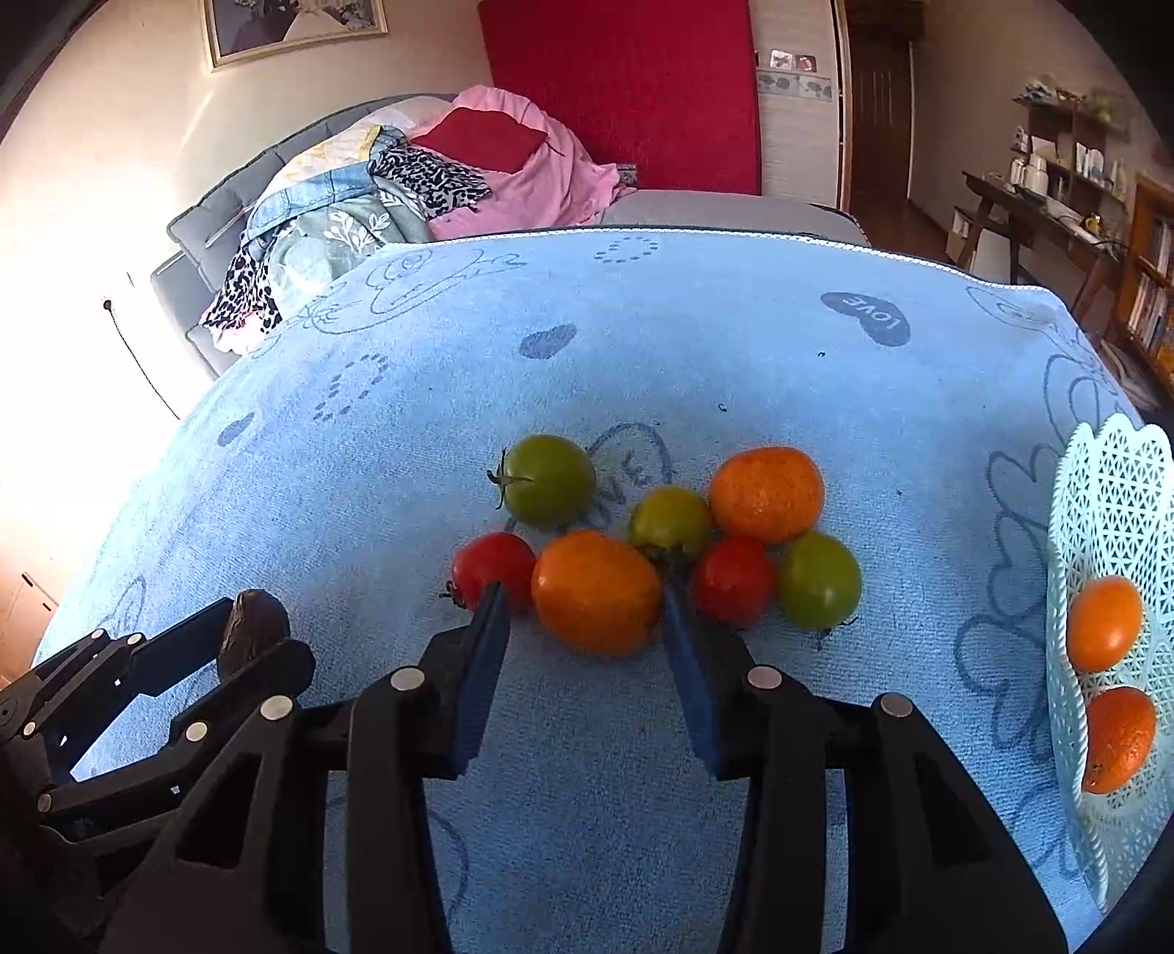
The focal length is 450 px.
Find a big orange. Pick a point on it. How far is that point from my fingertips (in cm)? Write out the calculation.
Where the fingertips would meet: at (585, 606), depth ≈ 12.9 cm
Big orange: at (593, 588), depth ≈ 11.8 cm
Forward = object depth − fingertip depth = 11.8 − 12.9 = -1.1 cm
Right of the fingertips ≈ 0.2 cm
Down from the fingertips ≈ -0.8 cm
Straight-line distance = √(forward² + right² + down²) = √((-1.1)² + 0.2² + (-0.8)²) = 1.4 cm
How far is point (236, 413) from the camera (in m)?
0.272
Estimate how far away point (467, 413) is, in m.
0.226
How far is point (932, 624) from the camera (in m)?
0.117
